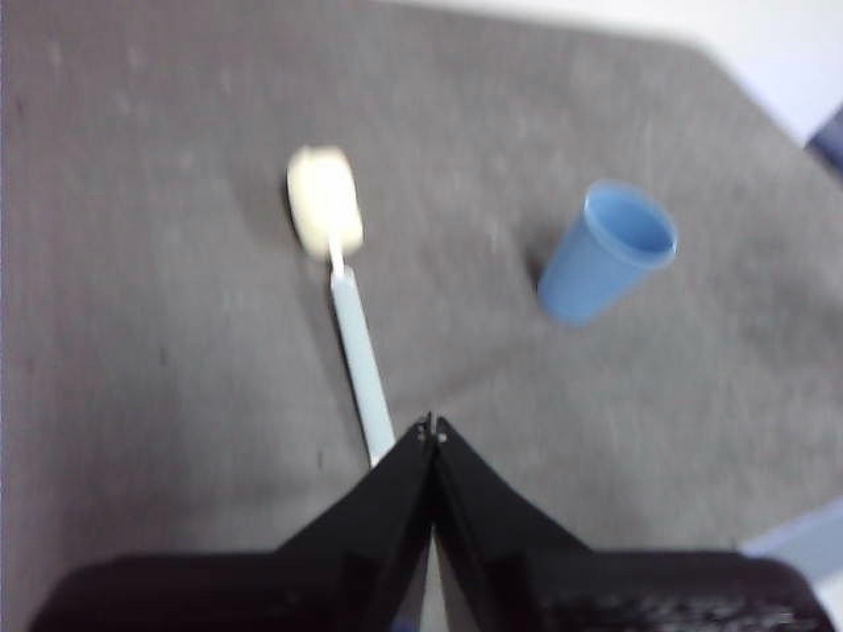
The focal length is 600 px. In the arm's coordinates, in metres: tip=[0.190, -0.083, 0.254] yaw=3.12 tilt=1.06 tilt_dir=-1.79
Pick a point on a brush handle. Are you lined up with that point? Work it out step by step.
Brush handle: at (362, 364)
Going straight down, the gripper lands: below the image
Offset right in the image ≈ 0.027 m
Offset up in the image ≈ 0.173 m
Image right, in the arm's axes = (cos(yaw), sin(yaw)) = (cos(3.12), sin(3.12)) = (-1.000, 0.022)
Image up, in the arm's axes = (-sin(yaw), cos(yaw)) = (-0.022, -1.000)
Move = offset right × image right + offset up × image up = 0.027 × (-1.000, 0.022) + 0.173 × (-0.022, -1.000) = (-0.031, -0.172) m
Target = tip + move = (0.190, -0.083) + (-0.031, -0.172) = (0.159, -0.255) m
Length of the move = √((-0.031)² + (-0.172)²) = 0.175 m
Lined up (within 0.02 m)? 0.175 ≥ 0.02, so no
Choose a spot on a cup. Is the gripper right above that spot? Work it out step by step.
Cup: at (606, 254)
Going straight down, the gripper lands: below the image
Offset right in the image ≈ 0.194 m
Offset up in the image ≈ 0.259 m
Image right, in the arm's axes = (cos(yaw), sin(yaw)) = (cos(3.12), sin(3.12)) = (-1.000, 0.022)
Image up, in the arm's axes = (-sin(yaw), cos(yaw)) = (-0.022, -1.000)
Move = offset right × image right + offset up × image up = 0.194 × (-1.000, 0.022) + 0.259 × (-0.022, -1.000) = (-0.200, -0.255) m
Target = tip + move = (0.190, -0.083) + (-0.200, -0.255) = (-0.010, -0.338) m
Length of the move = √((-0.200)² + (-0.255)²) = 0.324 m
Lined up (within 0.02 m)? 0.324 ≥ 0.02, so no
